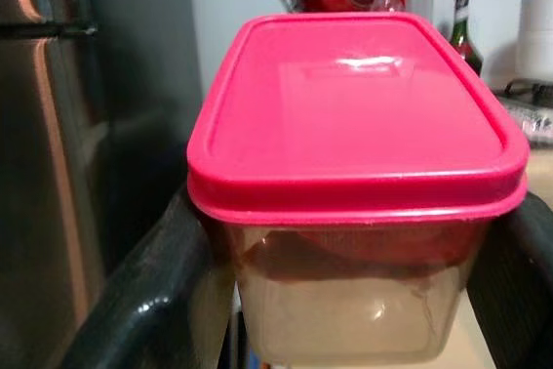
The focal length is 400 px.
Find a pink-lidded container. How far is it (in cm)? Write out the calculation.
Pixel: (356, 160)
Edge pixels: (188, 188), (525, 188)
Size in pixels = 525 - 188 = 337 px
True size ≈ 5.8 cm
Distance = focal length · true size / size in pixels = 400 · 5.8 / 337 = 6.9 cm
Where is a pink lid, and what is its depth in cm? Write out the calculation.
Pixel: (338, 118)
Edge pixels: (197, 122), (506, 114)
Size in pixels = √((506 - 197)² + (122 - 114)²) = 309 px
True size ≈ 6.0 cm
Distance = focal length · true size / size in pixels = 400 · 6.0 / 309 = 7.8 cm
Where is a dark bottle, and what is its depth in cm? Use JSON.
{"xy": [458, 40], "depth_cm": 82.1}
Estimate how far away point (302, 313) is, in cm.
9.3
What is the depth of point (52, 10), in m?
0.338
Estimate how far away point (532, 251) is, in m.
0.062
